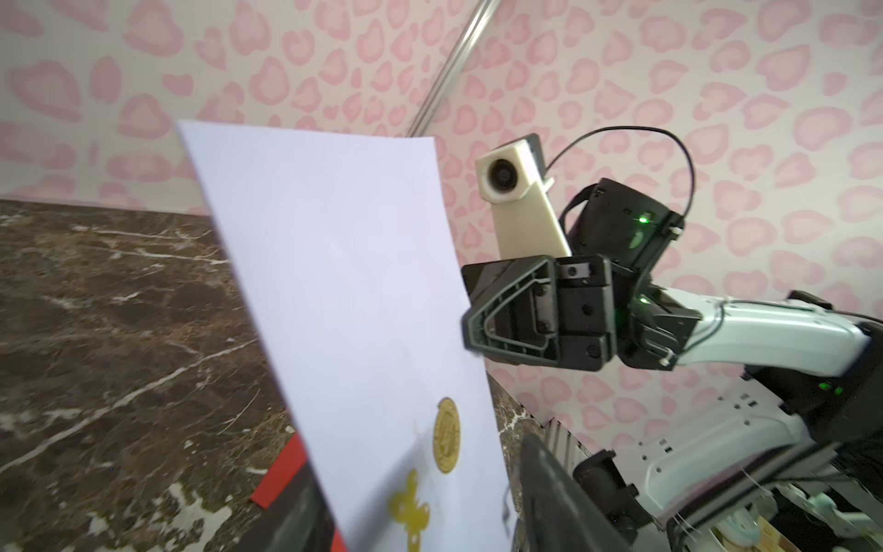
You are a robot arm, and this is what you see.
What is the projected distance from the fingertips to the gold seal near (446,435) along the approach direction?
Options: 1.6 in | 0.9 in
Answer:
0.9 in
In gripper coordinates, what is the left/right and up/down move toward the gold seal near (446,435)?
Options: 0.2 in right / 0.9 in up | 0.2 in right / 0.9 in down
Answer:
0.2 in right / 0.9 in down
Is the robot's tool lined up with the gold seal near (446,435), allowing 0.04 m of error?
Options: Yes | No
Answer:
Yes
